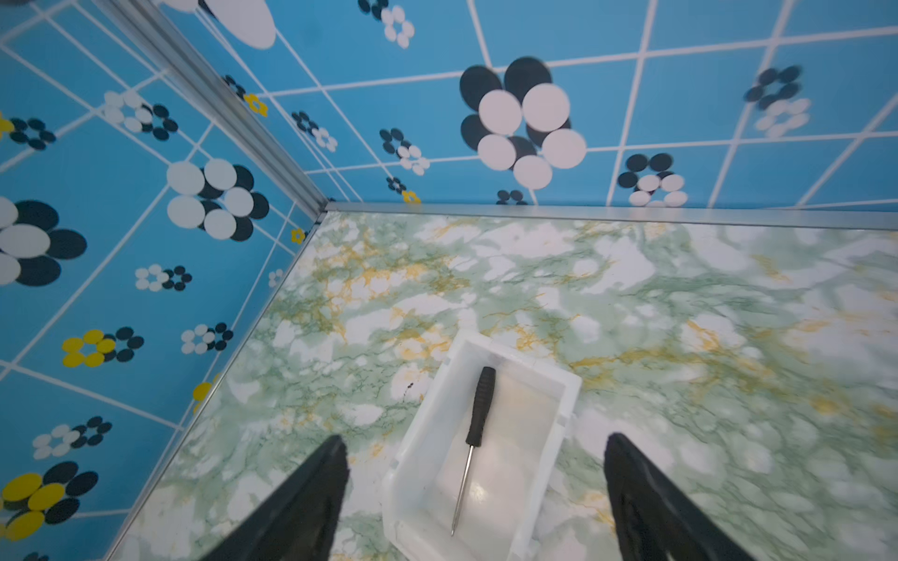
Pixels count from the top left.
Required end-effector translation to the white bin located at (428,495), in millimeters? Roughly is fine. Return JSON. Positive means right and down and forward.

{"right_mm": -35, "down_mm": 238, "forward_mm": 124}

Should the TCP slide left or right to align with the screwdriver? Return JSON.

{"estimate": "right"}

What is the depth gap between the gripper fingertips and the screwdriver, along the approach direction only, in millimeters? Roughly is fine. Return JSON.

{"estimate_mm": 194}

